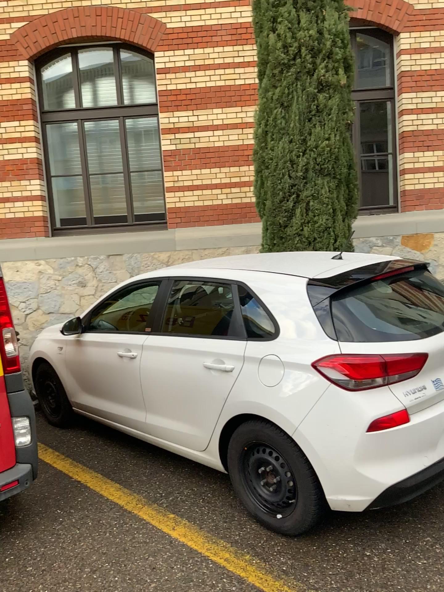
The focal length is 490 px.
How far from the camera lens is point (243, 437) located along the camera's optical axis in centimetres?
276

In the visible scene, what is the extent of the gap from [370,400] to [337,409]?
6.2 inches

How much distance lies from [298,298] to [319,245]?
238 centimetres

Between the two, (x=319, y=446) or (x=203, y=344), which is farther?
(x=203, y=344)

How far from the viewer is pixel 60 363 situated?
14.3 feet

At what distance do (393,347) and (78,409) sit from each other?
288 centimetres

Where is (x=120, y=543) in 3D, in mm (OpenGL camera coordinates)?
(-549, -1383, -2684)

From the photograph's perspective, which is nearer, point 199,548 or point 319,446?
point 319,446

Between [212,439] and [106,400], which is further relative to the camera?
[106,400]

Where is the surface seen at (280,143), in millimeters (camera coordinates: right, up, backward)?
(583, 1449, -4887)

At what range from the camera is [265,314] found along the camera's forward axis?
277 centimetres

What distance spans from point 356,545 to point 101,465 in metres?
1.93

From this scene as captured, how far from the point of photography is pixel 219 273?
3.10 meters

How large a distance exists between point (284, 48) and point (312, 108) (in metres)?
0.63

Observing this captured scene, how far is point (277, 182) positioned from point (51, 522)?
354cm

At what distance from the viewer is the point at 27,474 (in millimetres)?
2807

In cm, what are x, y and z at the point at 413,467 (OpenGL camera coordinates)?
(91, -84, -232)

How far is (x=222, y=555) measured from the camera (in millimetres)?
2512

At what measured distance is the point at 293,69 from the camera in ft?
15.6

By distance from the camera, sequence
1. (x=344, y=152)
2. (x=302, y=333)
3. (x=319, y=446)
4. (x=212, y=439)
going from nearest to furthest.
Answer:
(x=319, y=446) < (x=302, y=333) < (x=212, y=439) < (x=344, y=152)

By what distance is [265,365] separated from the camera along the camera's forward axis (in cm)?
264

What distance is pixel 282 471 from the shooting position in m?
2.59

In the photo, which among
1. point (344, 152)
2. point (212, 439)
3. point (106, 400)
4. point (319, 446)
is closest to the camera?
point (319, 446)
